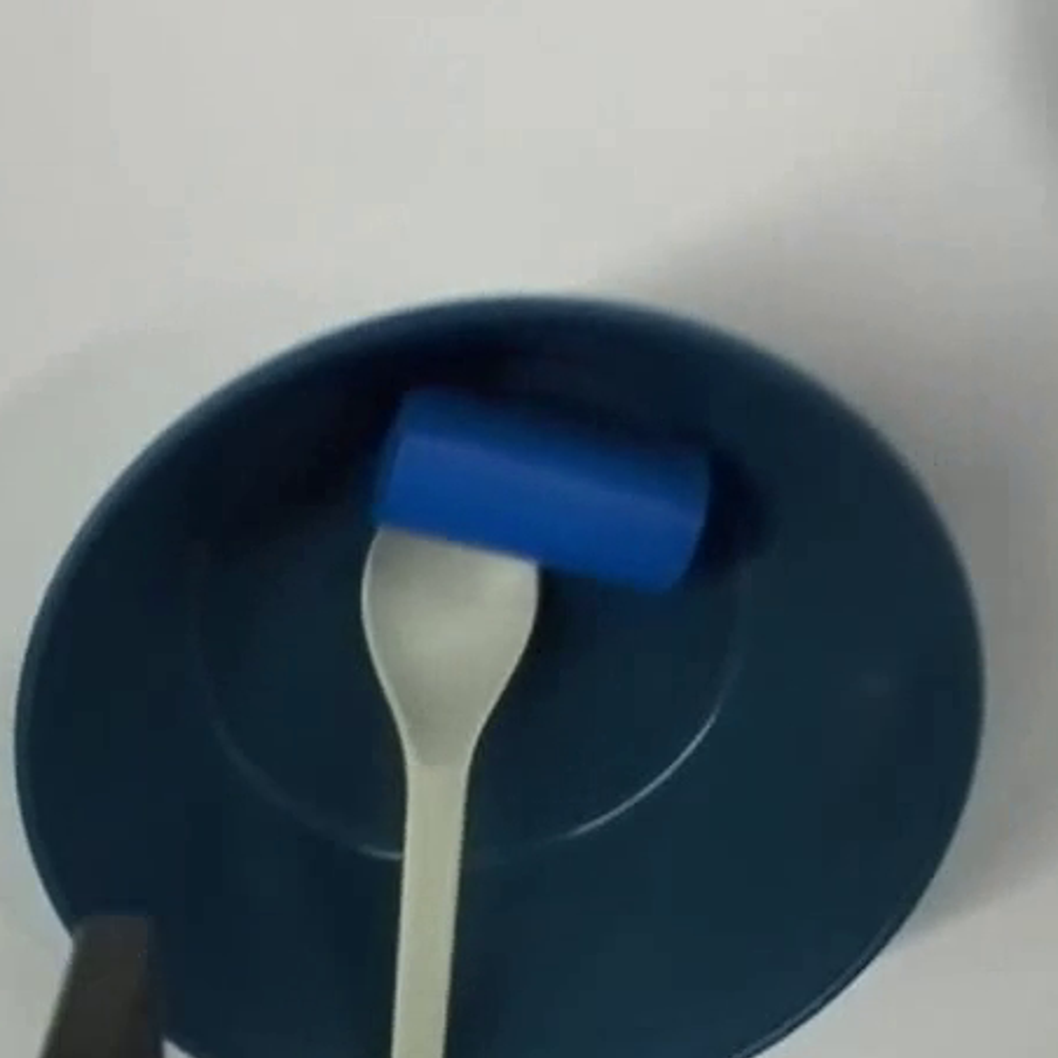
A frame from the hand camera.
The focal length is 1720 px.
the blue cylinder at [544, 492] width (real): 3 centimeters.
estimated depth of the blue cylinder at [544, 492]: 32 centimeters.
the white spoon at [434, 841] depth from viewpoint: 37 centimeters.
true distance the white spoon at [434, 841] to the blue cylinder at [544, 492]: 8 centimeters.
